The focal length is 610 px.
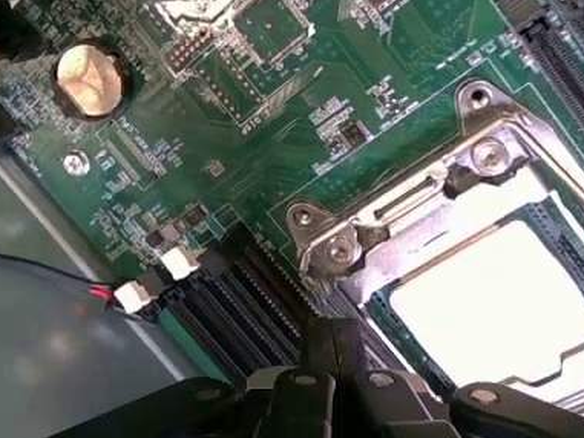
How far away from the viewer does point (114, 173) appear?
0.588ft

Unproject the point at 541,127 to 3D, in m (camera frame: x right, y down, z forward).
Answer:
(0.060, -0.022, 0.144)

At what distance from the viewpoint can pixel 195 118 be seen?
16.6 cm

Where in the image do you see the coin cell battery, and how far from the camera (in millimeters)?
[92,78], 162 millimeters

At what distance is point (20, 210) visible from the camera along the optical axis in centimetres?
17.9

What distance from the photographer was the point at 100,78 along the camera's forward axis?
0.162 metres

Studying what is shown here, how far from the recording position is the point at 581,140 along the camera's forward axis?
0.469ft

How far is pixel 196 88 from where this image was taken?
16.2cm

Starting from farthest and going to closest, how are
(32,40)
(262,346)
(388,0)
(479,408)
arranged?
(262,346) > (32,40) > (388,0) > (479,408)

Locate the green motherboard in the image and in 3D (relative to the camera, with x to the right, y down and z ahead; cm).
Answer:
[299, 46], at (0.2, -4.4, 15.1)

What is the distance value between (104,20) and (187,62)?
0.026m

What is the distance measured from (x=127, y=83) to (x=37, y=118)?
0.116 feet

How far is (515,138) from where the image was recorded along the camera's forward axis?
0.143 meters

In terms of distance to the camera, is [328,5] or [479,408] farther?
[328,5]

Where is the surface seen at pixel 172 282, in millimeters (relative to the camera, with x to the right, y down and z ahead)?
(-33, 17, 169)

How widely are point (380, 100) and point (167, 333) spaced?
102 mm

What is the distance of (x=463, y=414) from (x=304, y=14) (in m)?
0.098

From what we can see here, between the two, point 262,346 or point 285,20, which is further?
point 262,346

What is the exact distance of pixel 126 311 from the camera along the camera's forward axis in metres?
0.177
